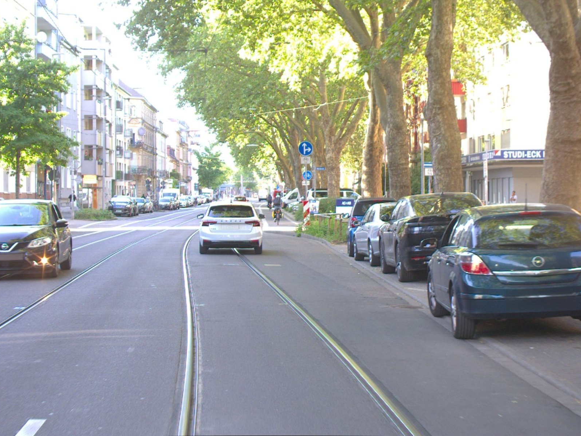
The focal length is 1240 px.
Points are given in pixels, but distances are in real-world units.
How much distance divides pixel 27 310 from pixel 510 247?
7161mm

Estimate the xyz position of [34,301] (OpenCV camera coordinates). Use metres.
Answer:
(-3.88, 1.25, 18.75)

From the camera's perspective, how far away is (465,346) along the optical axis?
43.8 feet

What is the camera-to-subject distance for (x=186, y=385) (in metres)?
10.3

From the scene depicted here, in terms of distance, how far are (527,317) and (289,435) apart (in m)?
5.43

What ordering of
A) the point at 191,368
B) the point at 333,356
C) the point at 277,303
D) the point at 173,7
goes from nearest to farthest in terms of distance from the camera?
1. the point at 191,368
2. the point at 333,356
3. the point at 277,303
4. the point at 173,7

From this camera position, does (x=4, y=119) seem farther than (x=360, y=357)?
Yes

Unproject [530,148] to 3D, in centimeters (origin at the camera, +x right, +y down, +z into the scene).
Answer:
(1459, -419, 7602)

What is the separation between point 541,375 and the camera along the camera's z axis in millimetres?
11088

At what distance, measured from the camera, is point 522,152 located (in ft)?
244

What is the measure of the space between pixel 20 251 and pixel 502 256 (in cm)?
1275

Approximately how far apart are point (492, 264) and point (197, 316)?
15.6ft

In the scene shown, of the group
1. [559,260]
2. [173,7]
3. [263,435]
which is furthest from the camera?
[173,7]

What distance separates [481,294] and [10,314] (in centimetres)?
670

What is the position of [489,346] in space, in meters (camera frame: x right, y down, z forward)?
(2.12, 1.36, 13.35)

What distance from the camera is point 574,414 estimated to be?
9.08 m

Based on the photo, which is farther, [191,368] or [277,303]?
[277,303]

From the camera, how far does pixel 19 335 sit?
14.0 metres

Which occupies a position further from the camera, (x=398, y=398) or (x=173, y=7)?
(x=173, y=7)

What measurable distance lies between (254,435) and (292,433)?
26cm

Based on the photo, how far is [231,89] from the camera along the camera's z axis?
7705 cm

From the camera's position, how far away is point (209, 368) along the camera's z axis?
11397mm

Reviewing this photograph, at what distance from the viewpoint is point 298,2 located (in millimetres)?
56912
